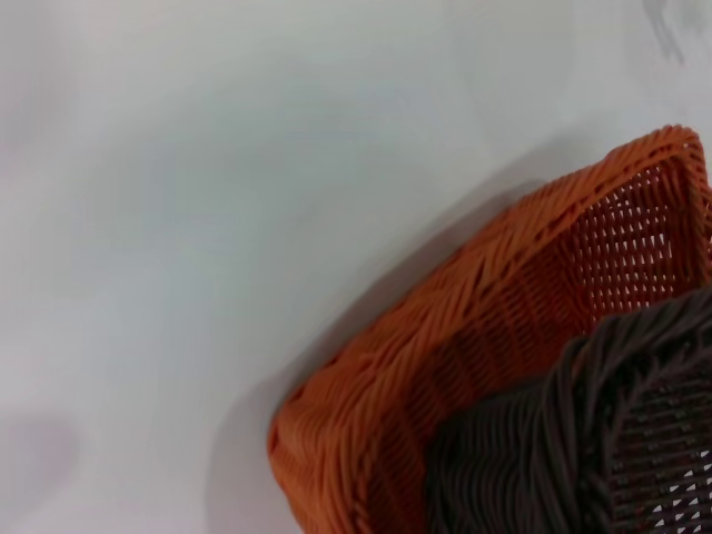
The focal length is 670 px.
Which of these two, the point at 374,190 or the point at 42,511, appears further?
the point at 374,190

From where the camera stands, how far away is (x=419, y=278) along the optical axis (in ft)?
1.165

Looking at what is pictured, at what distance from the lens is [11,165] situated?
0.720 feet

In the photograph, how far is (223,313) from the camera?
10.91 inches

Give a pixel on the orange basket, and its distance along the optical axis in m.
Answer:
[467, 368], 0.375 m

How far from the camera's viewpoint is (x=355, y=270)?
1.062ft

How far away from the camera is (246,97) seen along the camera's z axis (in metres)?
0.274

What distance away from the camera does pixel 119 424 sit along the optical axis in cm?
25.3

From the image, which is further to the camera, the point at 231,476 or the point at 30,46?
the point at 231,476

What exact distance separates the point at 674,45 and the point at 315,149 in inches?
14.13

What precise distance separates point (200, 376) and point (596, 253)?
0.260 meters

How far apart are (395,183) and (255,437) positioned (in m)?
0.138

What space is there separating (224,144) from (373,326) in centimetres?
11.0

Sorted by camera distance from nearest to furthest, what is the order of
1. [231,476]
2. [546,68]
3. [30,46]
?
[30,46], [231,476], [546,68]

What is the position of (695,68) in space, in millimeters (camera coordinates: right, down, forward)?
(268, -161, 548)

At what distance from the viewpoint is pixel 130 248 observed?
0.815ft

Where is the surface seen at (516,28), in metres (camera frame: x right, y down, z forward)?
(0.087, -0.136, 0.385)

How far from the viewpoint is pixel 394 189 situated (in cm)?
33.6
